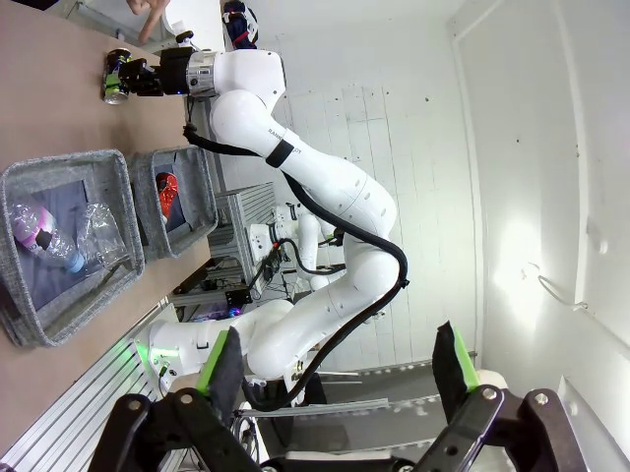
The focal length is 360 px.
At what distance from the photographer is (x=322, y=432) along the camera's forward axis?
136.21 inches

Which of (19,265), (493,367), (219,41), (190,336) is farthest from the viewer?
(493,367)

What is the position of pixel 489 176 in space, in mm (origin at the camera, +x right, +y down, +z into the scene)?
(1644, -633, 3115)

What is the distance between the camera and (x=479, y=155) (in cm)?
329.0

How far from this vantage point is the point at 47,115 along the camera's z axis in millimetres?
423

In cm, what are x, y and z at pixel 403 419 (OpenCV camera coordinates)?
(90.8, 188.6, 342.0)

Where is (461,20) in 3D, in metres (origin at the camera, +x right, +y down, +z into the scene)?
(1.460, -2.268, 2.935)

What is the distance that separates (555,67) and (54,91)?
2.500 meters

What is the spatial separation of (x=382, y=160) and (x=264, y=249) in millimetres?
1935

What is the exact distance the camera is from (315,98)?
3444 mm

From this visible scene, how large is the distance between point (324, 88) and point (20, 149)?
11.168 feet

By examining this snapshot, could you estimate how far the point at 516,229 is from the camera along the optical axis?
8.964 feet

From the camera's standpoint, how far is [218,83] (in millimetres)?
582

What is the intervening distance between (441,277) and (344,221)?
3430mm

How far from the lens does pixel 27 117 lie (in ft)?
1.237

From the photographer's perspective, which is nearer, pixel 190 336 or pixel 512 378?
pixel 190 336

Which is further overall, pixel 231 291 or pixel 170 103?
pixel 231 291

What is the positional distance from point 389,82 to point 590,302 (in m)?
2.749

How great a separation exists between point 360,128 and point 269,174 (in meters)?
1.057

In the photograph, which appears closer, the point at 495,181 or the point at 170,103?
the point at 170,103

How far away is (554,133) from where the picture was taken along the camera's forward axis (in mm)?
1931

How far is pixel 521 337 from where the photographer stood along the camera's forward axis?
276.8 cm

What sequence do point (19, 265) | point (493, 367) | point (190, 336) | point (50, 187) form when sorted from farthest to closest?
point (493, 367)
point (190, 336)
point (50, 187)
point (19, 265)
